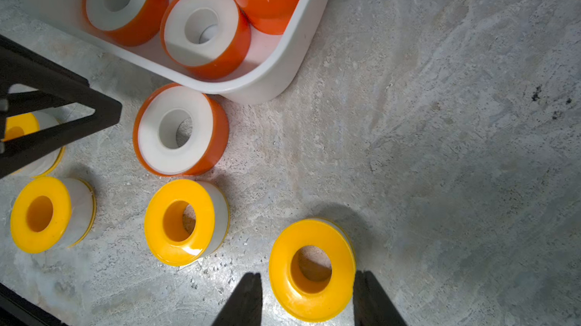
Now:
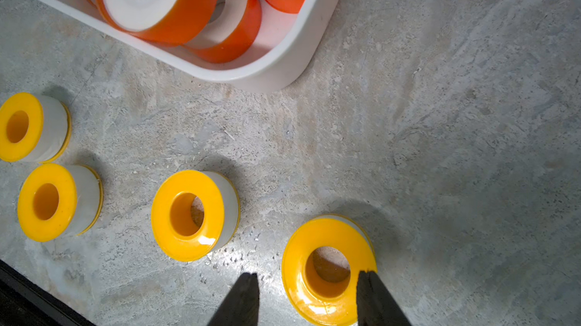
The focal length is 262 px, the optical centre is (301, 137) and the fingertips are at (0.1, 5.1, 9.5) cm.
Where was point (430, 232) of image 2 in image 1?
[404, 231]
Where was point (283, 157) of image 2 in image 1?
[270, 166]
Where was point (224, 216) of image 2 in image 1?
[215, 223]
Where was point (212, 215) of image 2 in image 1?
[203, 223]
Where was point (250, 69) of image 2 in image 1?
[241, 81]
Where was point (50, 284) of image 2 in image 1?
[40, 297]
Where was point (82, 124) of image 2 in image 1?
[76, 139]
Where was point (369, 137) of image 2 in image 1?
[348, 146]
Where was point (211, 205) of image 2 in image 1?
[202, 212]
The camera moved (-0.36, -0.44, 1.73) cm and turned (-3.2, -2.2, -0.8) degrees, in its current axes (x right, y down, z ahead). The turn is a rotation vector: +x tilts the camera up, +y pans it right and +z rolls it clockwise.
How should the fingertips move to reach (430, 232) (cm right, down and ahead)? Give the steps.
Same point in image 1: (404, 231)
Lens distortion: small
With the camera's turn undone = (404, 231) rotated by (3.2, 2.2, 0.8) degrees = (413, 218)
Disparity in x = 413 - 430 = -17 px
Pixels from centre = 413 - 301 = 112 px
Depth = (focal length * move right - pixels from centre * move ahead) / disparity = (262 * (-0.36) - 112 * 1.73) / (-17) = (-94.32 - 193.76) / (-17) = -288.08 / (-17) = 16.9 cm
Right of the camera ≈ 8.3 cm
Down from the camera ≈ 5.7 cm
From the fingertips = (right, down, depth) - fingertips = (8.3, 5.7, 16.9) - (0.1, 5.1, 9.5) = (8.2, 0.6, 7.4) cm
Between the fingers? no
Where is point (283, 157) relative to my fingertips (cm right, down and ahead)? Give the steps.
Same point in image 1: (270, 166)
Lens distortion: small
With the camera's turn undone = (270, 166) rotated by (3.2, 2.2, 0.8) degrees = (280, 151)
Disparity in y = 151 - 157 = -6 px, too small to triangulate
Depth by eye ≈ 19.4 cm
Right of the camera = (x - centre x) * depth / focal length = (283 - 301) * 19.4 / 262 = -1.3 cm
Down from the camera = (y - centre y) * depth / focal length = (157 - 137) * 19.4 / 262 = 1.5 cm
From the fingertips = (right, down, depth) - fingertips = (-1.3, 1.5, 19.4) - (0.1, 5.1, 9.5) = (-1.4, -3.6, 9.9) cm
Between the fingers? no
